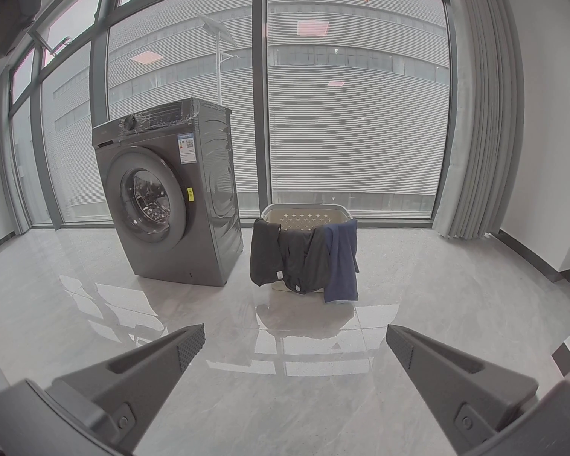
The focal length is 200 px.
Prompt: Camera-to-spot at (184, 236) range in centimetres? Reply in plain English.
Response: The spot at (184, 236) sits about 80.8 centimeters away.

Prompt: What's the depth to the spot at (304, 189) in centimetres? Reply in plain English.
Response: Estimated at 149.7 centimeters.

Prompt: How far does the spot at (285, 334) lie from the point of view of this shot in centimetres? Reply in plain English.
Response: I'd say 68.8 centimeters.

Prompt: Depth check: which is nearer the camera, the spot at (196, 205) or the spot at (323, 212)? Reply in plain English.
Response: Looks like the spot at (196, 205).

Prompt: What's the range from the camera to the spot at (142, 143) in centimetres? Reply in plain English.
Response: I'd say 64.0 centimeters.

Prompt: I'd like the distance from the camera to the spot at (440, 324). Report lengths in centimetres. Reply in plain English.
Response: About 63.6 centimeters.

